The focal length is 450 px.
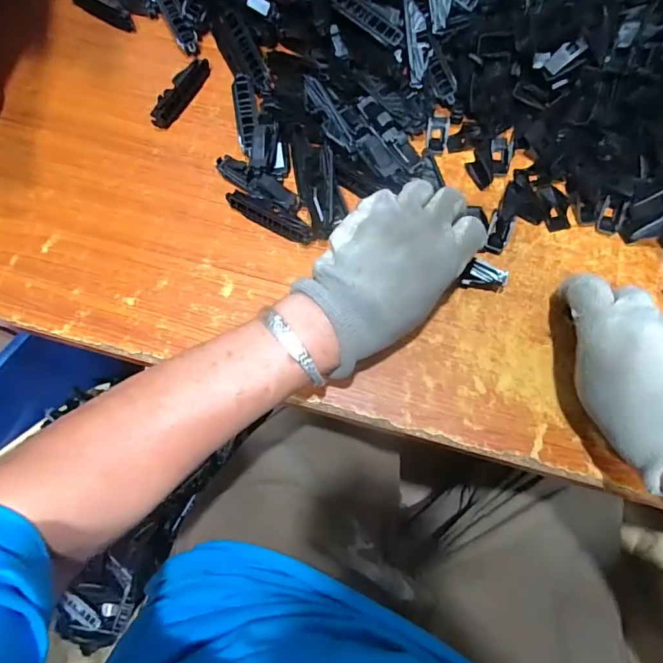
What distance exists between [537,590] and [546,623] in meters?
0.02

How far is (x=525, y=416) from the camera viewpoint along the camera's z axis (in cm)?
32.9

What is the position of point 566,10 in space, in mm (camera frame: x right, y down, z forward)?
(186, -253, 356)

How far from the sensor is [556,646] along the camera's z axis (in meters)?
0.38

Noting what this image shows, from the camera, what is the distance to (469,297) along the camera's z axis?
358 mm

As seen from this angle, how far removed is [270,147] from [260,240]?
7.9 cm

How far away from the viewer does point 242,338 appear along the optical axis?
11.16 inches

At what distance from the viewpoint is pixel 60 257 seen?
37.5cm

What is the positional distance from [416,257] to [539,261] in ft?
0.46

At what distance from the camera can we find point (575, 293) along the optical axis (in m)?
0.31

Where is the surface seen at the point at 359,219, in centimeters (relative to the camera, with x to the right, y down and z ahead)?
(1.9, -7.6, 30.7)

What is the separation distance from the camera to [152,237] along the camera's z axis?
382 mm

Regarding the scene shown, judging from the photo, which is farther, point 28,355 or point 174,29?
point 28,355

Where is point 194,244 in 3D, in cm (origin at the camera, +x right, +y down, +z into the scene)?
(-11.5, -7.3, 37.6)

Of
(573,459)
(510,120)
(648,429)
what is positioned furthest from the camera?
(510,120)

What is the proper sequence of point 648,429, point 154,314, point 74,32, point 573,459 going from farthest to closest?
point 74,32 > point 154,314 > point 573,459 > point 648,429

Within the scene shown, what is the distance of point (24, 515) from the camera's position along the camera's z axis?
0.23 metres

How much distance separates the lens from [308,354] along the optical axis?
0.28m

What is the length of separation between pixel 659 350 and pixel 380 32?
332mm

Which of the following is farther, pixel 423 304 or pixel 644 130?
pixel 644 130

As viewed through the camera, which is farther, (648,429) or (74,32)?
(74,32)

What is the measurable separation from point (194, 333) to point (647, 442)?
31.1cm

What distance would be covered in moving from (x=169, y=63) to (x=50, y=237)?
20.6cm
